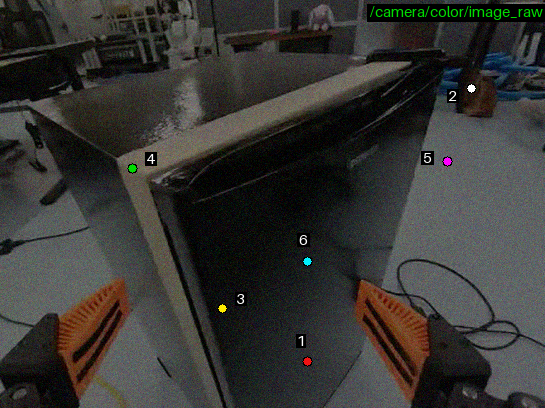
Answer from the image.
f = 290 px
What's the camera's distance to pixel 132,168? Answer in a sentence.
I'd say 20.8 cm.

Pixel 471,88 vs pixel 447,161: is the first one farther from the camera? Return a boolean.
True

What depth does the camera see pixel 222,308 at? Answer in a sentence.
The camera is 25.4 cm from pixel 222,308.

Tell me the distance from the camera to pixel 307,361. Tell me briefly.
About 49.1 cm from the camera.

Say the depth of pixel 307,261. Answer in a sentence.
It's roughly 34.8 cm from the lens.

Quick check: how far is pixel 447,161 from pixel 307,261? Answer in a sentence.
They're about 200.2 cm apart.

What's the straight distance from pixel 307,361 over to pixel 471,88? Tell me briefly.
Somewhere around 292.9 cm.

